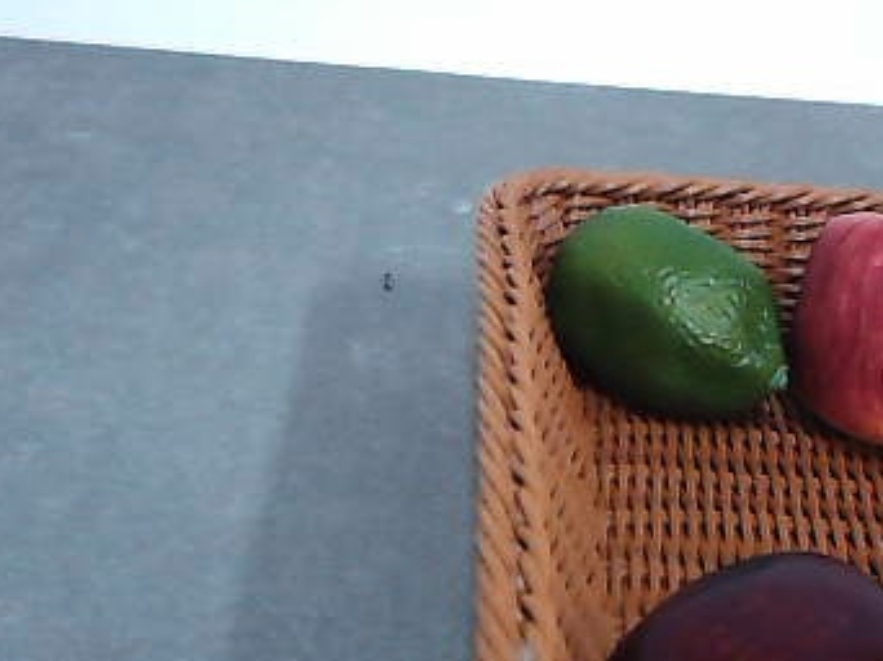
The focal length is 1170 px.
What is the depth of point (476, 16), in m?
0.685
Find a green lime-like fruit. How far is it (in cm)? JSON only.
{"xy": [664, 313], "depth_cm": 34.6}
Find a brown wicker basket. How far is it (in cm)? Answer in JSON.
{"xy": [608, 507], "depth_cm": 33.3}
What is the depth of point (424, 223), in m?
0.516
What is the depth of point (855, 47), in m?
0.710
